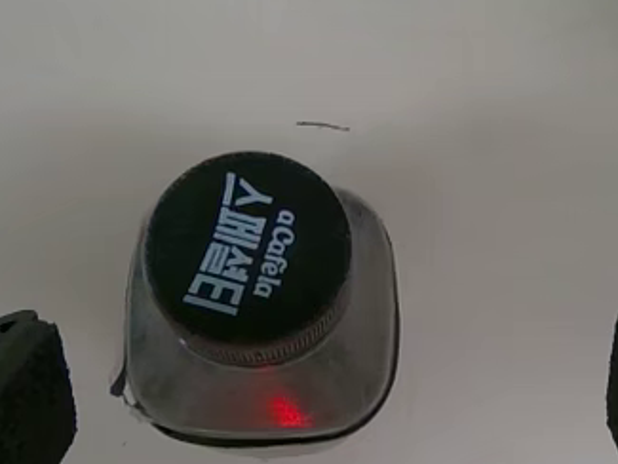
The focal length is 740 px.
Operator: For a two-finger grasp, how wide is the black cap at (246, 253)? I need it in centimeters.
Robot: Approximately 3.8 centimeters.
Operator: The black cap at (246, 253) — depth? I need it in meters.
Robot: Maybe 0.137 meters.
